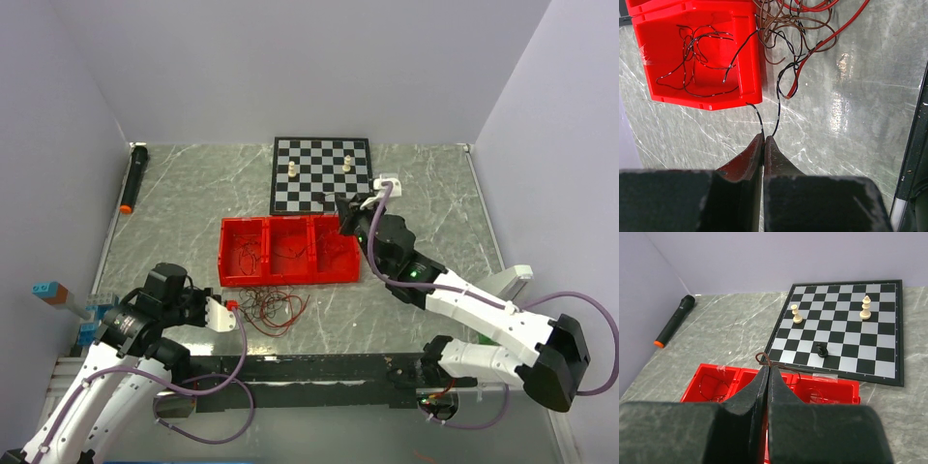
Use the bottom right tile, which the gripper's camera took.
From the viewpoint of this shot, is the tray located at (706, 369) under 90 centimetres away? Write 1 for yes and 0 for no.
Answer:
1
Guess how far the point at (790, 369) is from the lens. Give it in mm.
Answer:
Roughly 448 millimetres.
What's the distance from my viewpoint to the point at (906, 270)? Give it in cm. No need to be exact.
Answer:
Somewhere near 49 centimetres.
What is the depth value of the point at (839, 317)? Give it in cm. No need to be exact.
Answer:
I'd say 50 centimetres.
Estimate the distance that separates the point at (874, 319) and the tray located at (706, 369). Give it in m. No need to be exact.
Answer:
It comes to 0.43 metres.
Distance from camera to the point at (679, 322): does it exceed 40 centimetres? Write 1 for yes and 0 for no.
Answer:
1
